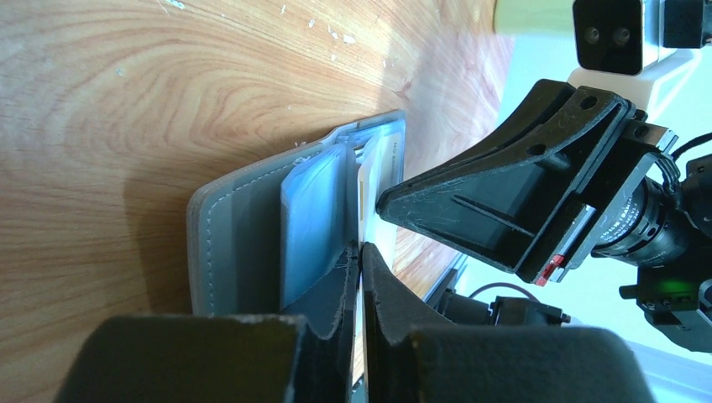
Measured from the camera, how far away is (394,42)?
7.13 inches

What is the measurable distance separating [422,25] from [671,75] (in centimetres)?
12.9

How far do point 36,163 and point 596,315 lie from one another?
0.814 metres

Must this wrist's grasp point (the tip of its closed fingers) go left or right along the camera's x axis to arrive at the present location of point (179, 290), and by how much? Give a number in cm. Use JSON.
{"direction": "left", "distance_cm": 4.7}

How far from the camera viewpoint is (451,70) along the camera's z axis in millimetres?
293

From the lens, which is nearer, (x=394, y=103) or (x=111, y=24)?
(x=111, y=24)

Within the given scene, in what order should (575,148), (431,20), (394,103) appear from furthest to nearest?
1. (431,20)
2. (394,103)
3. (575,148)

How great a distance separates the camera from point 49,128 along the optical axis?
0.062m

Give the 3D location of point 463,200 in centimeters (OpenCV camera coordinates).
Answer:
(5.0, -0.3, 18.1)

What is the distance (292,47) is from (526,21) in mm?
368

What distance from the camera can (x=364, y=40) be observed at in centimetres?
15.3

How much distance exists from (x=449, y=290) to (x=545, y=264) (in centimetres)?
31.2

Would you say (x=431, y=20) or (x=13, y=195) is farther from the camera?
(x=431, y=20)

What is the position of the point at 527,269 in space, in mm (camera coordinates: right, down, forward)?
(86, 34, 189)

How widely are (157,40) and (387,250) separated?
156 millimetres

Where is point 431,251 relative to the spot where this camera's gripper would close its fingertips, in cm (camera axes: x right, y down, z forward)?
(7.5, 3.2, 24.3)

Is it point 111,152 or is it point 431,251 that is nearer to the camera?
point 111,152

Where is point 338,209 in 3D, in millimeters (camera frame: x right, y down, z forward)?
(-9, 2, 136)

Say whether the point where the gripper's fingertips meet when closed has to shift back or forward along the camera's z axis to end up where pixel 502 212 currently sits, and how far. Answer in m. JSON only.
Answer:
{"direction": "forward", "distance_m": 0.042}

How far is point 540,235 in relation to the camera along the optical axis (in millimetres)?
186

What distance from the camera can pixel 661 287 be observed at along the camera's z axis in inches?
9.38

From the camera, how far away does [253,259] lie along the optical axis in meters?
0.105

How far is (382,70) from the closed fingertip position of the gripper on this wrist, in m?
0.088

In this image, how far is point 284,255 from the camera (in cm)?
10.6

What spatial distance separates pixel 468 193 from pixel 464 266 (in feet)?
1.749

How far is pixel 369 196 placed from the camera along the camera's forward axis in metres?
0.163

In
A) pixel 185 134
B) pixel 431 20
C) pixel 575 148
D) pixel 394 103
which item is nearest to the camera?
pixel 185 134
